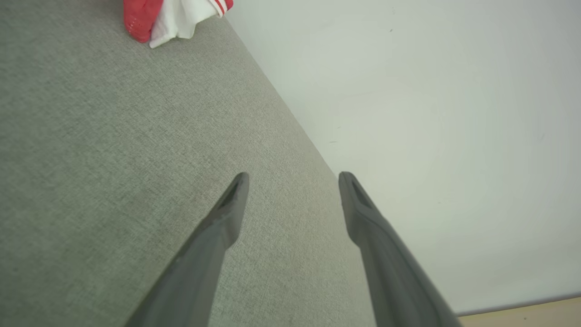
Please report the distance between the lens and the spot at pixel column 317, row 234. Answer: The spot at pixel column 317, row 234 sits about 0.302 meters away.
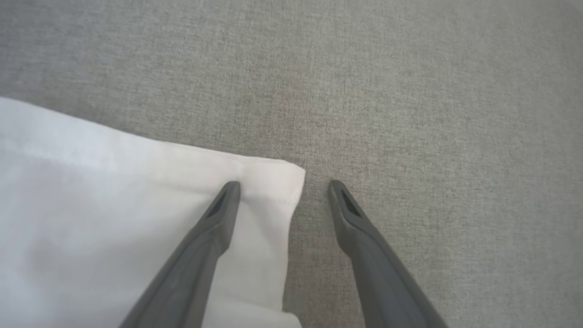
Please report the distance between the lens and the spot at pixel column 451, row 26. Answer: The spot at pixel column 451, row 26 sits about 0.122 meters away.
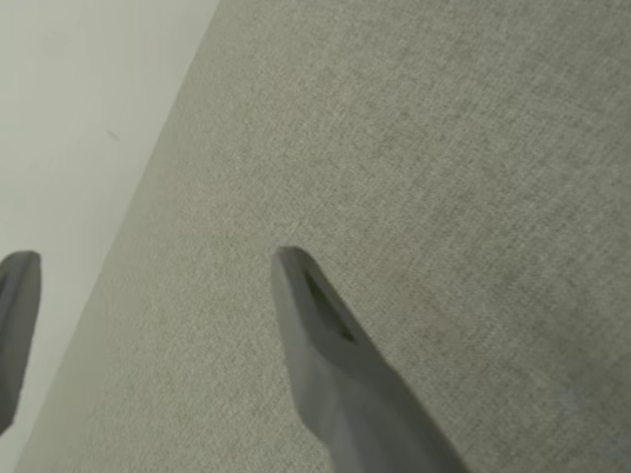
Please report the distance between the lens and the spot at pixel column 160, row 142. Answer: The spot at pixel column 160, row 142 sits about 0.417 meters away.
